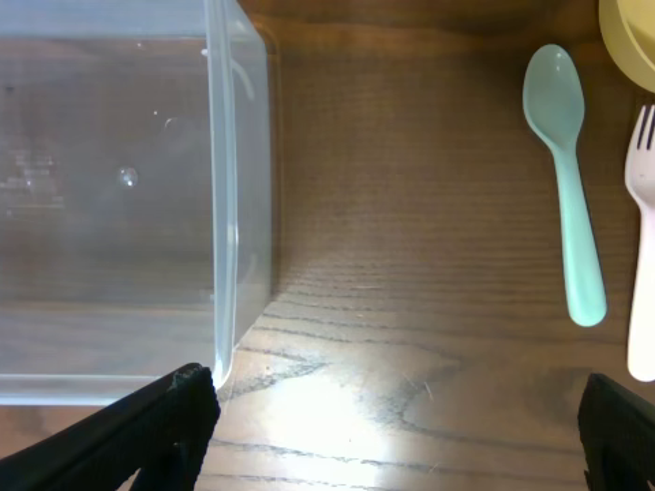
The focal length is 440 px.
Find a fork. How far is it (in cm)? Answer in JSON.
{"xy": [648, 157], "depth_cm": 24.9}
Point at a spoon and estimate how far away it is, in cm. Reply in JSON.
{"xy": [551, 83], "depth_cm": 24.2}
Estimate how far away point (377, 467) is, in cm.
28.1
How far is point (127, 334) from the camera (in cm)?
27.4
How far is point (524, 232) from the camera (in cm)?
26.1
